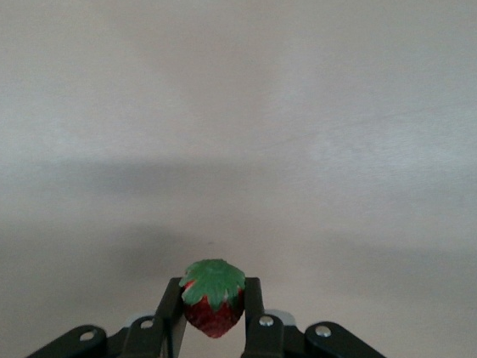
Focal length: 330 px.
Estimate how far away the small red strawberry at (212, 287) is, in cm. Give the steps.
Actual span ≈ 3.3 cm
Opposite edges: (212, 259), (212, 337)
Span in the image = 337 - 259 = 78 px
Distance = focal length · actual span / span in the image = 330 · 3.3 / 78 = 14.0 cm
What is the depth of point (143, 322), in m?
0.117
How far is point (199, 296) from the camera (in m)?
0.137
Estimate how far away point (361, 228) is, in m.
0.269
